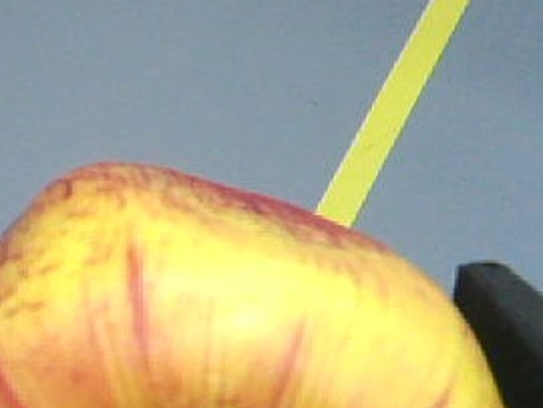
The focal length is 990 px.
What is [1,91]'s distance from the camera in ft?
5.53

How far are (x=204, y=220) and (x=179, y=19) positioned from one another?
158.5cm

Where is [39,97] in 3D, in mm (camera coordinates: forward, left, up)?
(1649, 391, 178)

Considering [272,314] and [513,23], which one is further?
[513,23]

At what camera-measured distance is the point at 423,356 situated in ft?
0.32

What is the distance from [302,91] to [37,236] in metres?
1.40

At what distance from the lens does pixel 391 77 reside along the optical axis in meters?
1.46

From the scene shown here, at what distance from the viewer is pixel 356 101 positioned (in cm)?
144.6

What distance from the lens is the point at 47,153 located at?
1573 millimetres

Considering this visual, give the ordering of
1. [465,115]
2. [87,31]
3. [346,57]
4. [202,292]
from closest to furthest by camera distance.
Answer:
[202,292] → [465,115] → [346,57] → [87,31]

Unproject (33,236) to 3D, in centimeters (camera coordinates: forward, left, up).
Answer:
(10.2, 2.4, -0.3)

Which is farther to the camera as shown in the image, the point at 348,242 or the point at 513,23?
the point at 513,23

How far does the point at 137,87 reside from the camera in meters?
1.60

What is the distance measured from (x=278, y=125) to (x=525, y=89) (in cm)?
34.8

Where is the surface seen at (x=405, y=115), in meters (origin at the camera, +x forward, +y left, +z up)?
(1.412, -0.187, 0.125)

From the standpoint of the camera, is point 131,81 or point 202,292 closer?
point 202,292

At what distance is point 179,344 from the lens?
9.3 cm

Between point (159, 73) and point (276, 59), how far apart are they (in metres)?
0.20

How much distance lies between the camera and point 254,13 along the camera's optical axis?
160.4cm

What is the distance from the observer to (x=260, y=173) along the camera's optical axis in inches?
56.40

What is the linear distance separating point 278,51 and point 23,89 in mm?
458

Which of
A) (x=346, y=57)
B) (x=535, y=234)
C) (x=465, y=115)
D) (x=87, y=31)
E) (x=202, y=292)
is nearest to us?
(x=202, y=292)

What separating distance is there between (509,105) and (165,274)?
1.32 meters
